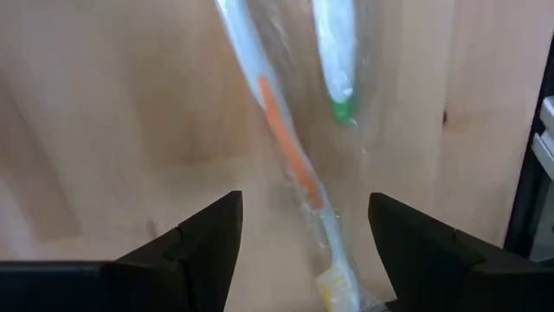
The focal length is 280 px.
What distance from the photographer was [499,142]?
0.480ft

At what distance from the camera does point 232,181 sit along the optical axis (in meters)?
0.12

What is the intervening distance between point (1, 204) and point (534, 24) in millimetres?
235

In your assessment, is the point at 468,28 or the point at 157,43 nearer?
the point at 157,43

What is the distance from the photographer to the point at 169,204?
0.12m

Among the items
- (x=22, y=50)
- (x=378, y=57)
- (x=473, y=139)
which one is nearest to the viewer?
(x=22, y=50)

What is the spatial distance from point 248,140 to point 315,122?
0.03 metres

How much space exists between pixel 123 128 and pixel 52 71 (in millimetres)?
28

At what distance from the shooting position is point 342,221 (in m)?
0.14

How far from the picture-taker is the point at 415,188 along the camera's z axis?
0.14 meters

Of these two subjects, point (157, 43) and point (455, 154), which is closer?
point (157, 43)

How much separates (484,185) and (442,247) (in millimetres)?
119

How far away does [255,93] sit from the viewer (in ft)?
0.36

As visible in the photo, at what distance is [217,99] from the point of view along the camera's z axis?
0.11 meters

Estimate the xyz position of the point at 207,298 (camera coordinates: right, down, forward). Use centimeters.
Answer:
(-1.8, 3.5, 7.1)

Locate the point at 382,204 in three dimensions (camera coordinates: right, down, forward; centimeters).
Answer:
(3.4, 1.5, 9.2)

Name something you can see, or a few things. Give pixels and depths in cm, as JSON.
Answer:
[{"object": "orange-handled toothbrush", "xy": [290, 165], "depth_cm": 12.4}, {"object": "counter", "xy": [105, 113], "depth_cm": 10.2}, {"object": "green-tipped toothbrush", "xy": [337, 61], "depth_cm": 10.8}]

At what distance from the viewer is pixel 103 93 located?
0.325 ft
